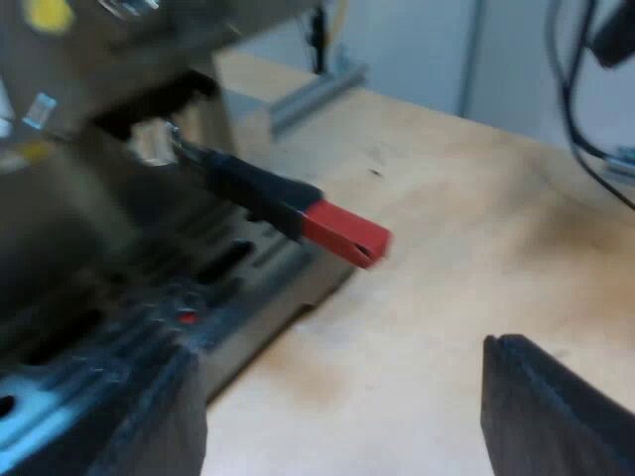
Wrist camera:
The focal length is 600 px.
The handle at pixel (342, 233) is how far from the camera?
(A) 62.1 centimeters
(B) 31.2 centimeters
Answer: (B)
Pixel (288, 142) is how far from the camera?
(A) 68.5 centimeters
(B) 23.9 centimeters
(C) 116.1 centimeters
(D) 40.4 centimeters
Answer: (A)
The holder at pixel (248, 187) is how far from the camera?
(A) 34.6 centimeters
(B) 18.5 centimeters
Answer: (A)
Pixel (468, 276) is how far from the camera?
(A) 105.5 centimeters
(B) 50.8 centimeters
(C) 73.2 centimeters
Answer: (B)
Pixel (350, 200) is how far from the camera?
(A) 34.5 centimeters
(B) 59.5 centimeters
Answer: (B)
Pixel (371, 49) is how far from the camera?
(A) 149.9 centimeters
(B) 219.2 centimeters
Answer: (A)
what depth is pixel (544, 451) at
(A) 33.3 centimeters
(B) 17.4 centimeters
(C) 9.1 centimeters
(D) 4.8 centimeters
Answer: (C)
